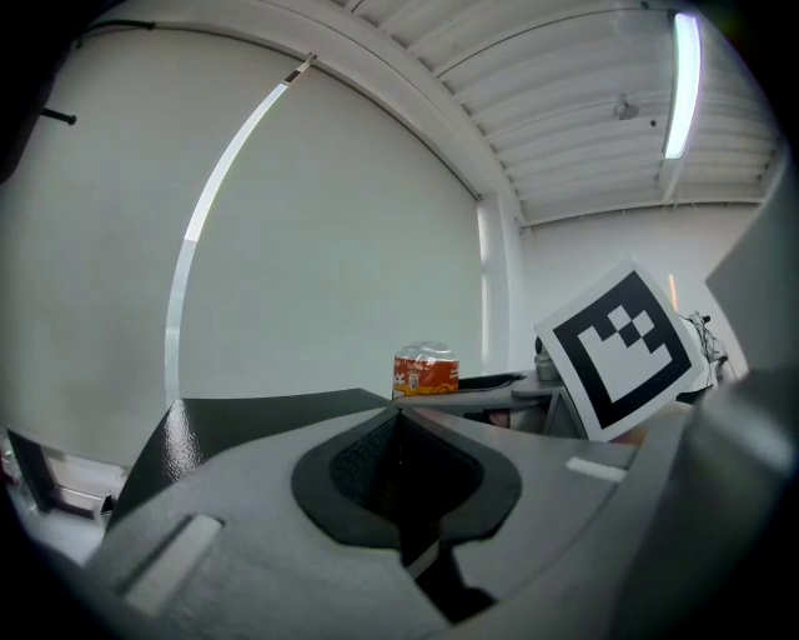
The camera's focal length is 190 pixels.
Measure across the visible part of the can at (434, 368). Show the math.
Real span ≈ 6.0 cm
Endpoints: (394, 372), (458, 366)
Span in the image = √((458 − 394)² + (372 − 366)²) = 64 px
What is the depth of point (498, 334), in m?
1.477
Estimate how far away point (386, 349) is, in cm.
78.6
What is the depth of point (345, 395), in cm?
38.6
